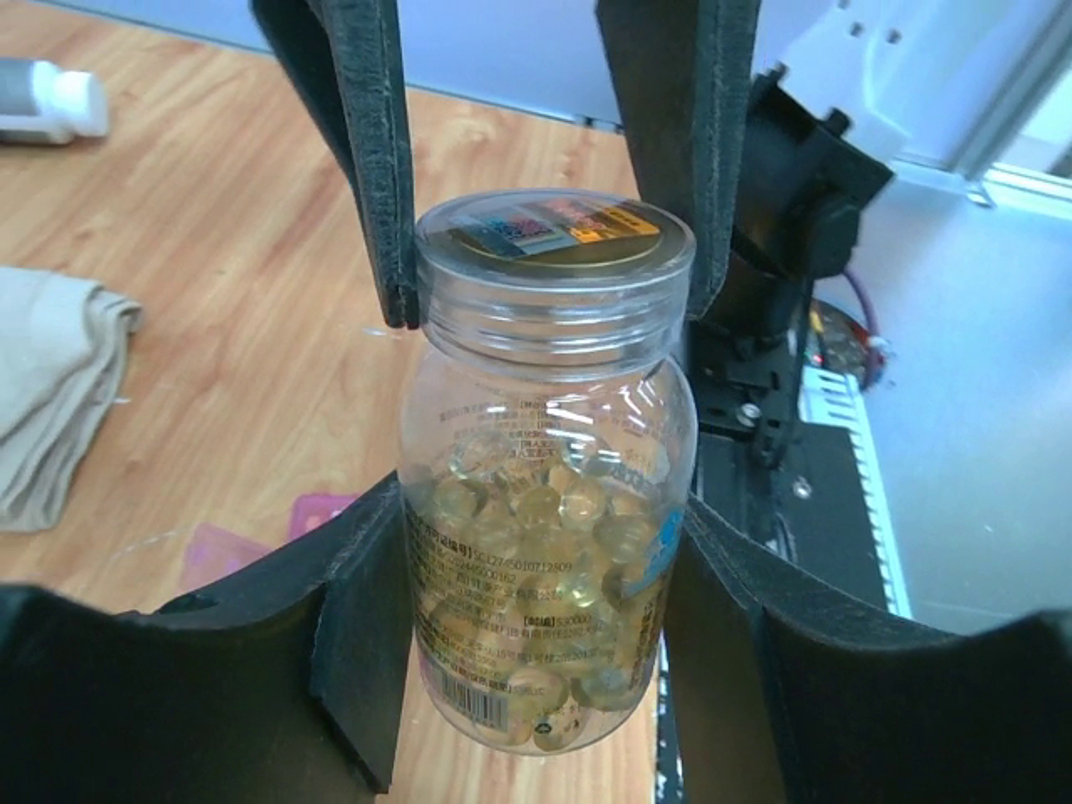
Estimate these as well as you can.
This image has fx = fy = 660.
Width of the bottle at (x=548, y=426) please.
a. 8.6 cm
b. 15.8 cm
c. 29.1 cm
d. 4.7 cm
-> d
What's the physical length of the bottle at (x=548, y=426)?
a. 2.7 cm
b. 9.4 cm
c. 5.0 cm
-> b
